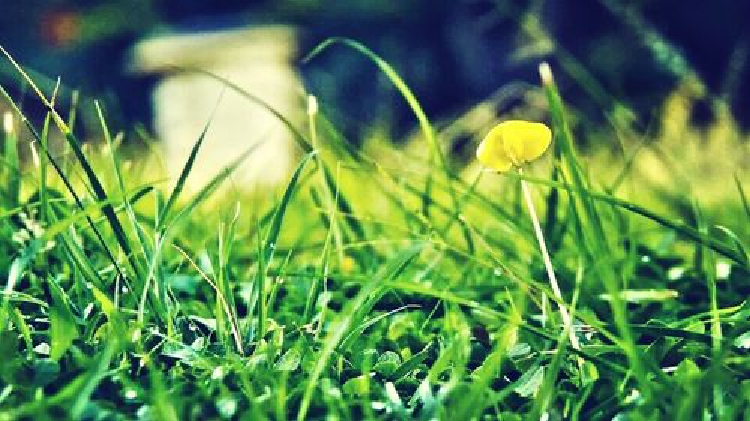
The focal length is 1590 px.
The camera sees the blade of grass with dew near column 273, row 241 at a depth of 16.9 inches.
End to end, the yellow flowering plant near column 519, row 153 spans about 2.4 inches.
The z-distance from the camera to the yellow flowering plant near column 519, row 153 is 16.0 inches.
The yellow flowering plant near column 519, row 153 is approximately 0.6 inches in width.
